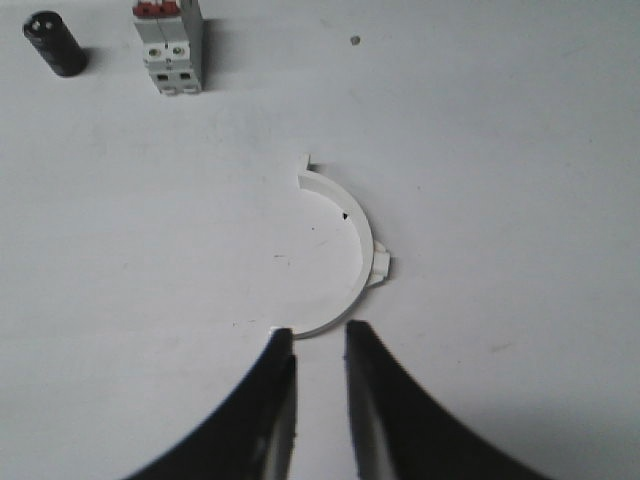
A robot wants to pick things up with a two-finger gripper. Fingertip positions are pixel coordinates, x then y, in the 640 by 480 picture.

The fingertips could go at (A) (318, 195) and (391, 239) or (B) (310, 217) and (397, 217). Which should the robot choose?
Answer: B

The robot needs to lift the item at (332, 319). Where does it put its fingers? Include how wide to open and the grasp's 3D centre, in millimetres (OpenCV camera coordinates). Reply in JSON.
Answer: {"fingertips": [[342, 251], [402, 252]], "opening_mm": 43, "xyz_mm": [40, 17, 351]}

